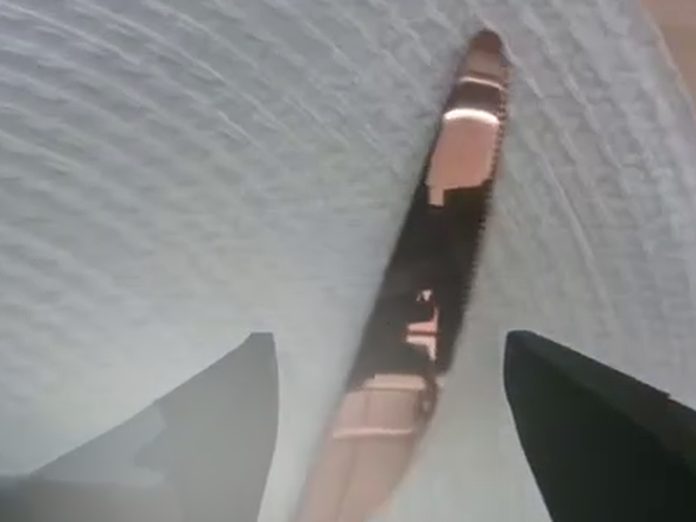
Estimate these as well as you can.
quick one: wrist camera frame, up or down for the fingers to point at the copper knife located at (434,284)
Up

